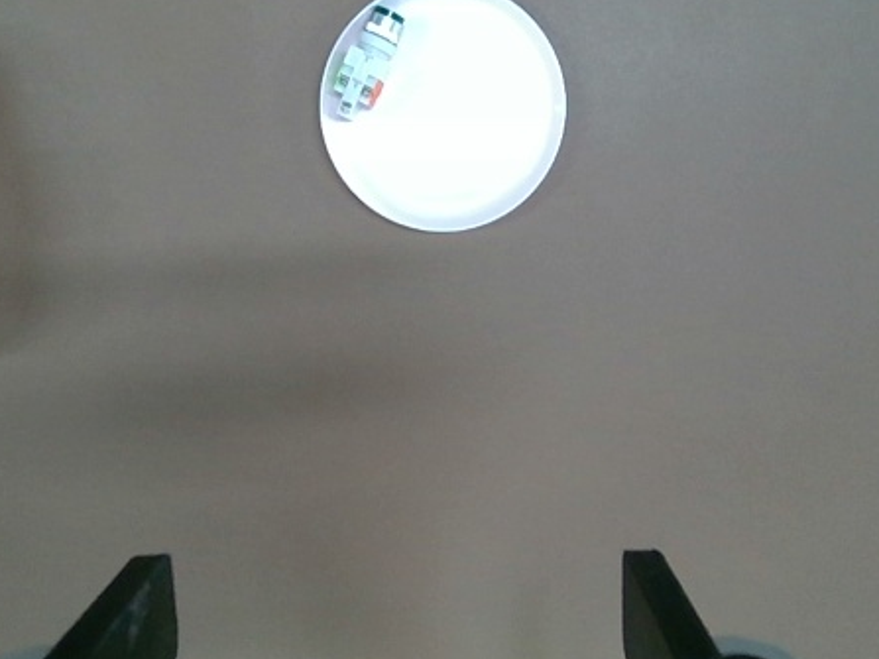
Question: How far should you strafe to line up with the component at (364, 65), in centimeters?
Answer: Laterally, the component at (364, 65) lies away from the gripper tips by 4.6 cm to the left.

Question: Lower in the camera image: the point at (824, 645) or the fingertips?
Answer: In the camera image, the point at (824, 645) appears lower than the fingertips.

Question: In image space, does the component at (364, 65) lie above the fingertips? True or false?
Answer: True.

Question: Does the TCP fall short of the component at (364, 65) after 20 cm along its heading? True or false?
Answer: true

